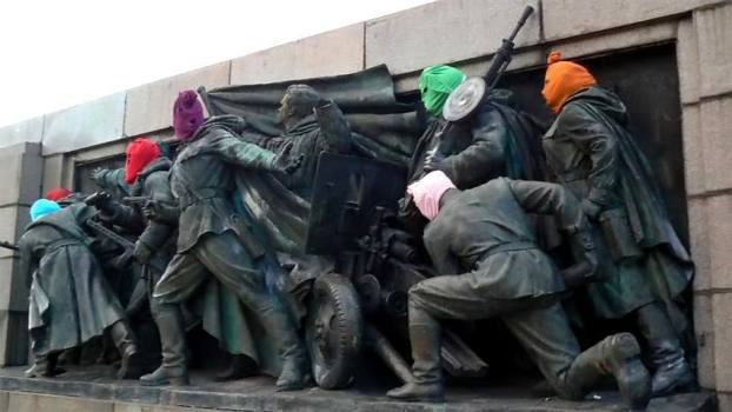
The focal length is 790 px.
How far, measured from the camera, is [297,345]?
18.2ft

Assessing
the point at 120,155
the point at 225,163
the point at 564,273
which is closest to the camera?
the point at 564,273

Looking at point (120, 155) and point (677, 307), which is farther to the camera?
point (120, 155)

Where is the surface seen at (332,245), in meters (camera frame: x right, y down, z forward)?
(-0.23, 0.27, 5.39)

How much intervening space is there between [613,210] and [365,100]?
226 centimetres

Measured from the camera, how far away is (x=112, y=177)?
25.0ft

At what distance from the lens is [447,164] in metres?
5.00

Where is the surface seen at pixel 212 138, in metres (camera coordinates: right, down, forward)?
(-1.18, -0.52, 6.08)

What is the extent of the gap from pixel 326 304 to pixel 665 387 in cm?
214

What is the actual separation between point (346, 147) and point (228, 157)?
42.2 inches

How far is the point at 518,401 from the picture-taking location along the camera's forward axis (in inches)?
174

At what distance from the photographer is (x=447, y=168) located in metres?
5.00

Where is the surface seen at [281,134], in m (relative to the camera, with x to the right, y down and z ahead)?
(-0.68, -0.58, 6.43)

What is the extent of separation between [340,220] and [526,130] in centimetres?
137

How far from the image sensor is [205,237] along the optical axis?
5.82 m

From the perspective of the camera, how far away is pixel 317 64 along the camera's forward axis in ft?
22.1

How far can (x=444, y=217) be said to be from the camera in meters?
4.55

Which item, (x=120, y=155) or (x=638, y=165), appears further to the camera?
(x=120, y=155)

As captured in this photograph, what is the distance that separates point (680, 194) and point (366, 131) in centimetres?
232

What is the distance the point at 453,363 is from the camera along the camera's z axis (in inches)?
184

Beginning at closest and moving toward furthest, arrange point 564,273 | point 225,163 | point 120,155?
point 564,273, point 225,163, point 120,155

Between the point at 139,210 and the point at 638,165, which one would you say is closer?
the point at 638,165

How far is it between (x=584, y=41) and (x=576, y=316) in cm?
184
